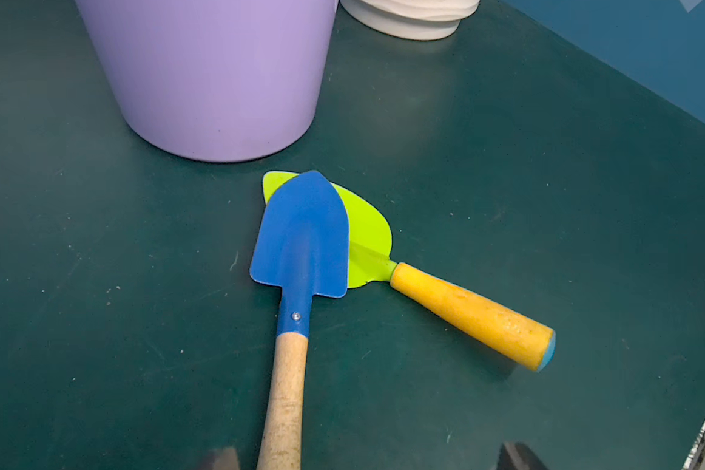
The approach-axis offset between the TCP and the spade seen at 302,237 is 0.153 m.
The sideways correction needed to align the end effector with the spade seen at 302,237 is 0.041 m left.
